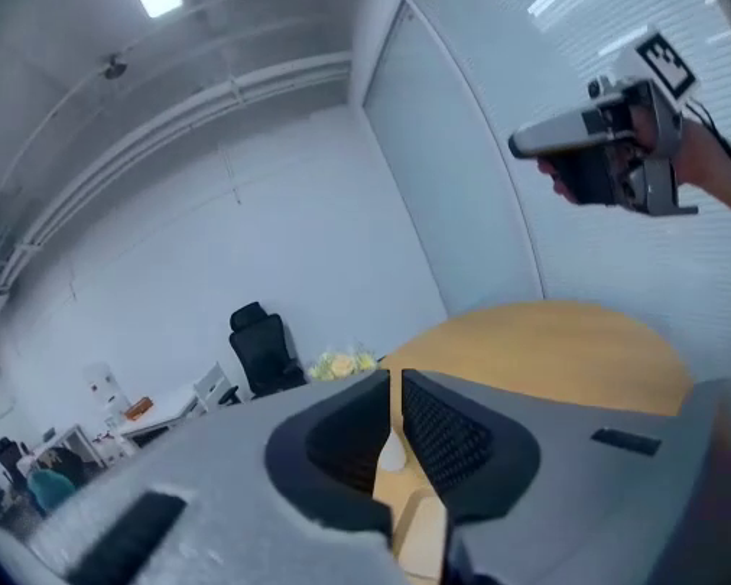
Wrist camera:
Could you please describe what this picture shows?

A tilted wide-angle view from a gripper shows its dark jaws over a wooden surface in a white-walled room, with a hand holding another device at the upper right and office furniture in the background.

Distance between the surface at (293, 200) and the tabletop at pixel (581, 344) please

2.21 metres

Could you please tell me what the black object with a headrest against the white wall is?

An office chair

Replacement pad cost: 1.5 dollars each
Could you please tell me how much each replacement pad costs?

Each replacement pad costs 1.5 dollars.

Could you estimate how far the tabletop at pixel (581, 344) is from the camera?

0.45 metres

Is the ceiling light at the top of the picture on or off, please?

The ceiling light is on.

